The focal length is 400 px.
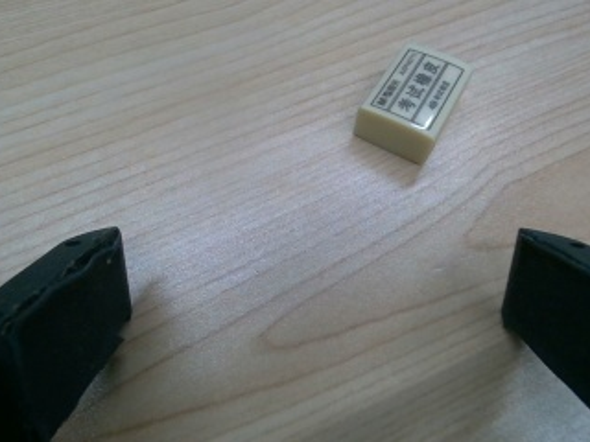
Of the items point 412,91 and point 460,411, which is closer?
point 460,411

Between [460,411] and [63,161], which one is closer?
[460,411]

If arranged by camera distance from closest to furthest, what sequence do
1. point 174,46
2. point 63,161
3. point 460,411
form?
point 460,411
point 63,161
point 174,46

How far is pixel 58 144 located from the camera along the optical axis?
0.12 metres

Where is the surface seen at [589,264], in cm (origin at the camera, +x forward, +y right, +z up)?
(7.1, 5.1, -0.8)

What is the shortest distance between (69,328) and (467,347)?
87 millimetres

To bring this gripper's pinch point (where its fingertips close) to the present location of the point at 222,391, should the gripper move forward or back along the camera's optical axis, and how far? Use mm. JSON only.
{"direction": "back", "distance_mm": 23}

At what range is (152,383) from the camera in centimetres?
9.0

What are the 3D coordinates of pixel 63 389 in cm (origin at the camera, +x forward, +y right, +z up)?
(6.4, -3.8, -2.8)

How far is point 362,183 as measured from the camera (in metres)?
0.12

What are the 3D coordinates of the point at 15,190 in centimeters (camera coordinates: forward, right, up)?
(11.0, -8.0, 0.9)

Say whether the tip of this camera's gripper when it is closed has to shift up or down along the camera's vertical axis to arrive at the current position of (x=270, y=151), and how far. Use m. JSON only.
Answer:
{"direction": "up", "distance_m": 0.027}

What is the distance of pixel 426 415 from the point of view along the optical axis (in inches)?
3.56

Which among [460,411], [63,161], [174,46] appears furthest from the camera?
[174,46]

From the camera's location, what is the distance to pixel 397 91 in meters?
0.12

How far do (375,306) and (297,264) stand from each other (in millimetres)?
22

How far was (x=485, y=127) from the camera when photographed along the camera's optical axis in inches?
5.03

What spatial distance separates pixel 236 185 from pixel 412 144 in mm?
51

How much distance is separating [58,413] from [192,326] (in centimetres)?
3.7

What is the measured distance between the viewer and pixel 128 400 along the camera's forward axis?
0.09m

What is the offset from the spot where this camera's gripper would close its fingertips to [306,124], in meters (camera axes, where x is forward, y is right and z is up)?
(0.012, -0.001, 0.037)

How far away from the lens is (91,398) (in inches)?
3.45

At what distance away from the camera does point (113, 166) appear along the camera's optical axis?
0.12 meters

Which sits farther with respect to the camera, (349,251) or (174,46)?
(174,46)

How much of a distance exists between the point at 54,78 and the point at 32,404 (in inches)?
4.42

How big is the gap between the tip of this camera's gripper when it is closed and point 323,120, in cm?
4.0

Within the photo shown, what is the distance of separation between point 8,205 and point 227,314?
7.0 cm
